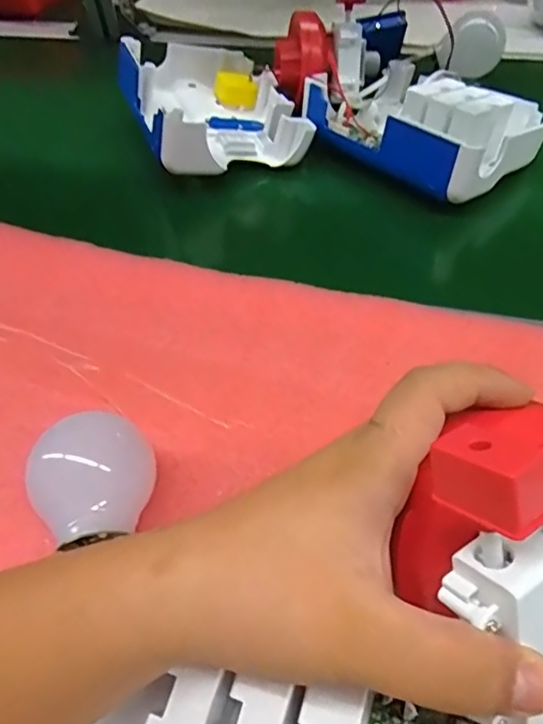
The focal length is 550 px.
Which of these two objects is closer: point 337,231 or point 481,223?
point 481,223

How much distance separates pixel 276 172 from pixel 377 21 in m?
0.203

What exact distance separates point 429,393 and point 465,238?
1.154 feet

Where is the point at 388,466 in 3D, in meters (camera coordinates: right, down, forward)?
(0.035, 0.031, 0.164)

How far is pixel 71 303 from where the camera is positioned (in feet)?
1.304

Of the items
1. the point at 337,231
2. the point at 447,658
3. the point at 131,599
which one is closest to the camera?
the point at 447,658

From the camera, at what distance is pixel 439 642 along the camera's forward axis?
133 mm

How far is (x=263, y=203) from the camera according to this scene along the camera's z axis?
514mm

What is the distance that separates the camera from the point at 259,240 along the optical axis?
1.740ft

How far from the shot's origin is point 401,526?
17.5 centimetres

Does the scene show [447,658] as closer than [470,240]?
Yes

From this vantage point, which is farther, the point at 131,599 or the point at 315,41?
the point at 315,41

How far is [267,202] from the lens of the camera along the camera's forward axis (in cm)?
51.6

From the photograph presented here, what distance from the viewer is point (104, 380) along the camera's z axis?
13.63 inches

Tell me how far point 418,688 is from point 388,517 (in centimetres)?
4.4

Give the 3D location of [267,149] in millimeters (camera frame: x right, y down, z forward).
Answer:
(-4, -194, 504)

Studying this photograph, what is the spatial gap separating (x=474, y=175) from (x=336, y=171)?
13.0 centimetres

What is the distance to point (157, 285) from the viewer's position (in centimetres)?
39.1

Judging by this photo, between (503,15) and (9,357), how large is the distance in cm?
67.0

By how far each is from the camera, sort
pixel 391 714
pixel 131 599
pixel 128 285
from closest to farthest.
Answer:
pixel 131 599, pixel 391 714, pixel 128 285

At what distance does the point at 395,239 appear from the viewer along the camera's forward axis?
0.518 meters

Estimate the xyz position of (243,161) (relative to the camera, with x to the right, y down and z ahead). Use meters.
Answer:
(-0.025, -0.178, 0.489)
